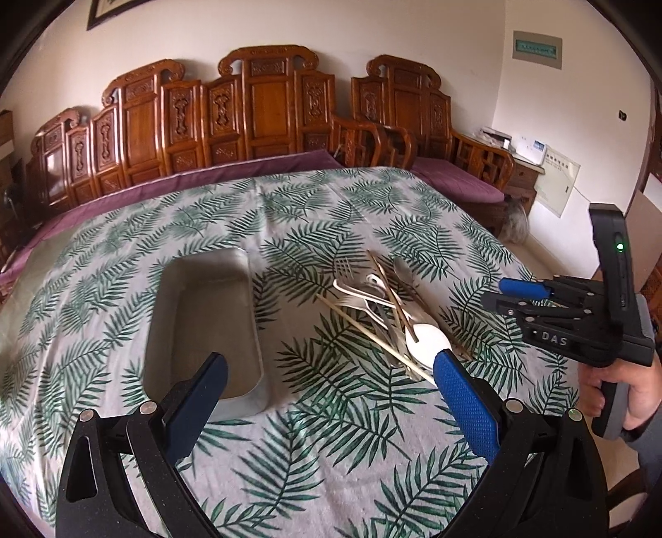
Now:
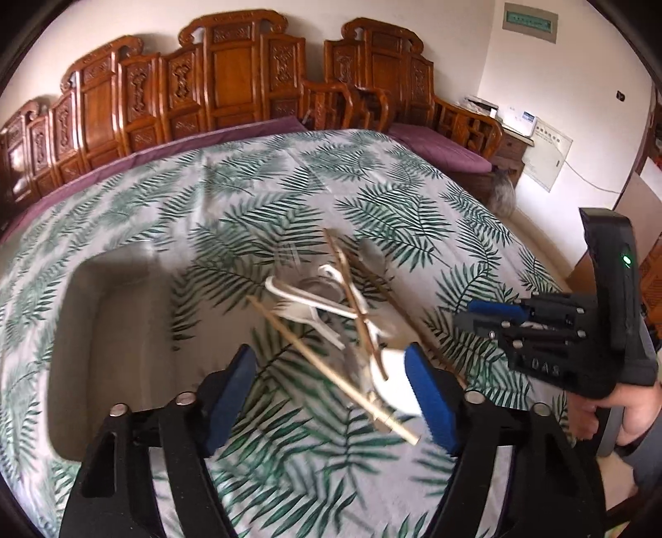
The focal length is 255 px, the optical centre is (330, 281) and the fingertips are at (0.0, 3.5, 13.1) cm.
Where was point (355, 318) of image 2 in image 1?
[394, 308]
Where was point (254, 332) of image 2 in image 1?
[322, 318]
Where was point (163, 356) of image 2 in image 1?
[254, 332]
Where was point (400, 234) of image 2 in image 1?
[422, 256]
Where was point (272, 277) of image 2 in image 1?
[336, 280]
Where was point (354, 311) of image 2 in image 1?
[393, 303]
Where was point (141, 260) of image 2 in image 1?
[230, 263]
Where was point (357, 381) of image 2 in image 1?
[396, 348]
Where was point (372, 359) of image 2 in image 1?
[407, 333]
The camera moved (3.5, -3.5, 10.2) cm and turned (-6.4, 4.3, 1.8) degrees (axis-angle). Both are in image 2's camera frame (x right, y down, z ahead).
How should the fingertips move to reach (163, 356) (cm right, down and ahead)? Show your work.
Match in image 1: (254, 332)
Lens distortion: too large to triangulate
Estimated depth ≈ 18.6 cm
Right of the camera ≈ -15.0 cm
Down from the camera ≈ 6.7 cm
Offset = (right, down, depth) - fingertips = (-15.0, 6.7, 18.6) - (0.0, 3.5, 13.1) = (-15.0, 3.2, 5.5) cm
Would closing now pinch that exact spot? no
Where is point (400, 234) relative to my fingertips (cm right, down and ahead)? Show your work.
Match in image 1: (422, 256)
Lens distortion: small
Without the rotation = (422, 256) rotated by (6.4, -4.3, -1.8) degrees = (401, 225)
Parallax in y = 225 - 234 = -9 px, too small to triangulate
Estimated depth ≈ 32.7 cm
Right of the camera ≈ 9.3 cm
Down from the camera ≈ -6.3 cm
Offset = (right, down, depth) - fingertips = (9.3, -6.3, 32.7) - (0.0, 3.5, 13.1) = (9.3, -9.8, 19.6) cm
Would closing now pinch that exact spot? no
